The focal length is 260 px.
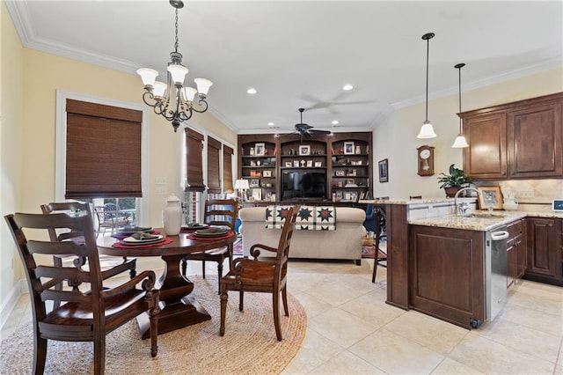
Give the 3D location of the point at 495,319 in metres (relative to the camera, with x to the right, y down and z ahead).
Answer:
(1.91, 1.17, 2.28)

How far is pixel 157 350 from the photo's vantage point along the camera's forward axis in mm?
1781

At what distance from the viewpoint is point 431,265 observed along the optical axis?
2.33 meters

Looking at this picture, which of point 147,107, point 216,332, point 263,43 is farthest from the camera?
point 147,107

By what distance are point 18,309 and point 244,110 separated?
459 centimetres

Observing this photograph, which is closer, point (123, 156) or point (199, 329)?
point (199, 329)

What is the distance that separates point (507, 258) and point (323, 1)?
9.74 ft

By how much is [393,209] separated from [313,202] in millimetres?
4637

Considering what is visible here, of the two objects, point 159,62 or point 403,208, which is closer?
point 403,208

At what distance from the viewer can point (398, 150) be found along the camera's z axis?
5.01m

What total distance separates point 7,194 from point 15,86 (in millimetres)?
1132

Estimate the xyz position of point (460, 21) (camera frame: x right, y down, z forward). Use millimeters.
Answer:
(1833, -1698, 2613)

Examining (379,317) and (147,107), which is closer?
(379,317)

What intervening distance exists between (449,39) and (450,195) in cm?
209

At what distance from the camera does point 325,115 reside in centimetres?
602

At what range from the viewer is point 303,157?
25.1ft

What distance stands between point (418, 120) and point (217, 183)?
4.31 m

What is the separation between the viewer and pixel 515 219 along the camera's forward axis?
9.01 feet

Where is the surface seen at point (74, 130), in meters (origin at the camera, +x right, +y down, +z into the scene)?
(-2.56, -0.70, 3.15)

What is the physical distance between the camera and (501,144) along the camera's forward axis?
362cm

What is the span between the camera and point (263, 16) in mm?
2518

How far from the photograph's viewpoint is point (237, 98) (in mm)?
4812

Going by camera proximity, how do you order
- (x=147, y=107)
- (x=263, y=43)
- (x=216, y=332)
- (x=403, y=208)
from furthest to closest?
1. (x=147, y=107)
2. (x=263, y=43)
3. (x=403, y=208)
4. (x=216, y=332)
